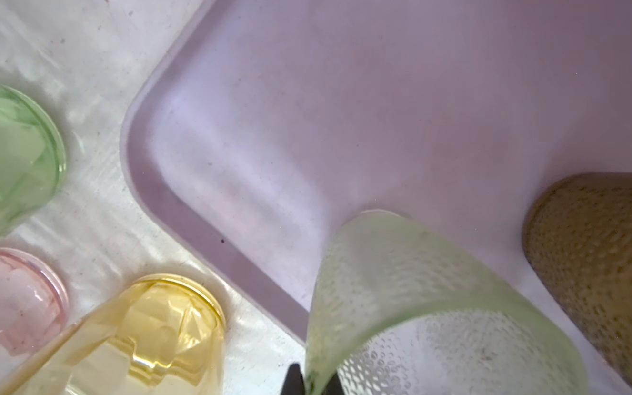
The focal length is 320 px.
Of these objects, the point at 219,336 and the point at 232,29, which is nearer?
the point at 232,29

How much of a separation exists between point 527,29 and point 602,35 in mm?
31

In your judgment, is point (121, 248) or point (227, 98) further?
point (121, 248)

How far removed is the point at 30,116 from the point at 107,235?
0.187ft

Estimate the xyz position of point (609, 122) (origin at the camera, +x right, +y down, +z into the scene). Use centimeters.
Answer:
(12.7, -3.0, 14.1)

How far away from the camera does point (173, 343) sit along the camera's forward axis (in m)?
0.12

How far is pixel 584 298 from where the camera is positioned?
0.11m

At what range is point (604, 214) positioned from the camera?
4.31 inches

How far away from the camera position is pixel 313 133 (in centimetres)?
14.0

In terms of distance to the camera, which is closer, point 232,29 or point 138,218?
point 232,29

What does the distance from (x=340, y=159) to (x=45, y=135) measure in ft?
0.42

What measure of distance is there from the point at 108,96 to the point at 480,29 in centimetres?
15.6

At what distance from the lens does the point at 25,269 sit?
0.16 meters

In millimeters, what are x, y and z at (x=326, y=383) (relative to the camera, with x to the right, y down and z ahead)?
(2, 42, 77)

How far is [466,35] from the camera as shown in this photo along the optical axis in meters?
0.13

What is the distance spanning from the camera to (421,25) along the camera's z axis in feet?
0.42

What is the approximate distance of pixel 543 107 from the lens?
13.9 centimetres
